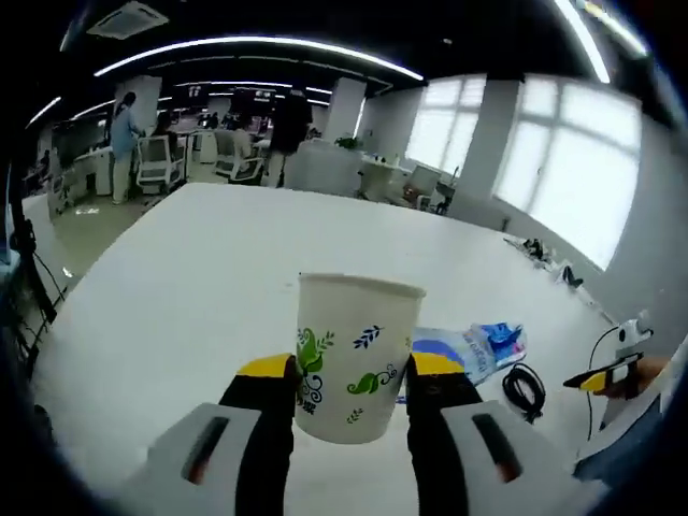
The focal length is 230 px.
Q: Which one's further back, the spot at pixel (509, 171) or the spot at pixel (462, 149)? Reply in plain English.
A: Between the spot at pixel (509, 171) and the spot at pixel (462, 149), the greater distance from the camera belongs to the spot at pixel (462, 149).
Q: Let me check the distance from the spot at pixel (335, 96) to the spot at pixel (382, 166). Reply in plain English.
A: Taking depth into account, the spot at pixel (335, 96) and the spot at pixel (382, 166) are 3.17 m apart.
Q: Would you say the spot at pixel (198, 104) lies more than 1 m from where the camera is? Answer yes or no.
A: yes
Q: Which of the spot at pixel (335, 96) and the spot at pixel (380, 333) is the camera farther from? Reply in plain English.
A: In this photo, of the spot at pixel (335, 96) and the spot at pixel (380, 333), the more distant one is the spot at pixel (335, 96).
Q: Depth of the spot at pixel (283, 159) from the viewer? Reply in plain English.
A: The spot at pixel (283, 159) sits 2.38 m from the camera.
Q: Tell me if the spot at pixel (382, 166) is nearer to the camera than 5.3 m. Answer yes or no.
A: yes
